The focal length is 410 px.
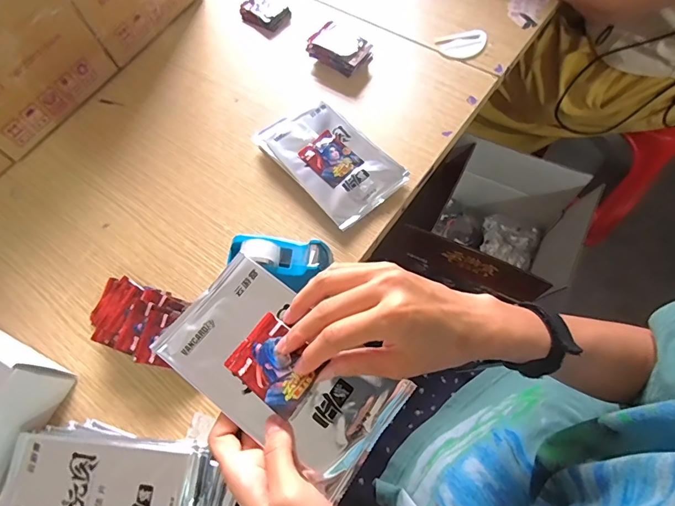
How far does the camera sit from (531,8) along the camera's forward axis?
0.62 m

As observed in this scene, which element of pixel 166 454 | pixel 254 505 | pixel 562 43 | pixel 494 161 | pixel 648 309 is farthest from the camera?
pixel 648 309

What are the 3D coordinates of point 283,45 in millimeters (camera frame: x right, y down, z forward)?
(-82, -315, 624)

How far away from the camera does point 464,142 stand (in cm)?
105.4

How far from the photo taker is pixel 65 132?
1.944 feet

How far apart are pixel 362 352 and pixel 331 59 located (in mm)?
455

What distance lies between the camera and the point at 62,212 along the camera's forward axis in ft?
1.76

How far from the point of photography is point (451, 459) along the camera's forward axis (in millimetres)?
462

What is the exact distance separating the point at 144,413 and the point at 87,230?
0.25 m

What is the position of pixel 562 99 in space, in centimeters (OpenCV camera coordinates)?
(47.5, -32.6, 86.9)

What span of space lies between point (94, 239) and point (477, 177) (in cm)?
95.9

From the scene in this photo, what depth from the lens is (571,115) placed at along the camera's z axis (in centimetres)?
87.6

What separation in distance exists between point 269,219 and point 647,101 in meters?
0.78

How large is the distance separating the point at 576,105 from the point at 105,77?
883mm

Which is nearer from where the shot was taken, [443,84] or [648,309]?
[443,84]

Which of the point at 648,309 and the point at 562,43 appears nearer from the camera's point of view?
the point at 562,43

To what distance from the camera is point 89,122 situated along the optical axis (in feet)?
1.97

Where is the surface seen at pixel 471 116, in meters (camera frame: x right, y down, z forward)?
(0.180, -0.184, 0.551)

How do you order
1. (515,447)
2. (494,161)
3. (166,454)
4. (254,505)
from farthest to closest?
(494,161) → (515,447) → (166,454) → (254,505)

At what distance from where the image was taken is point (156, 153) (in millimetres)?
565

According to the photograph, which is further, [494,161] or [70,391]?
[494,161]

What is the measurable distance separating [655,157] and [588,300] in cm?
45.2

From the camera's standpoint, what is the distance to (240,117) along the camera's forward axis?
0.58 meters
